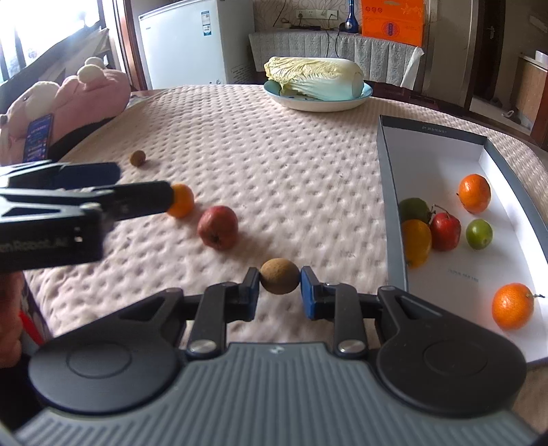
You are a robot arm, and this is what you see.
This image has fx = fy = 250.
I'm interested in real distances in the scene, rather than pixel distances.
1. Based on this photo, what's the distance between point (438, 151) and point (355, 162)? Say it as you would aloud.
one hundred twenty-eight millimetres
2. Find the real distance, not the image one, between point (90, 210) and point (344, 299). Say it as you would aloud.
one hundred four millimetres
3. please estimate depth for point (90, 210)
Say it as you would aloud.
eighty-three millimetres
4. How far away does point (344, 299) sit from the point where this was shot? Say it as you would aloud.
eighty-two millimetres
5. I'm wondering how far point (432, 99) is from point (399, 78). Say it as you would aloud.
five hundred seventeen millimetres
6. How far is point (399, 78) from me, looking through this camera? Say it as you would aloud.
one thousand three hundred ninety millimetres
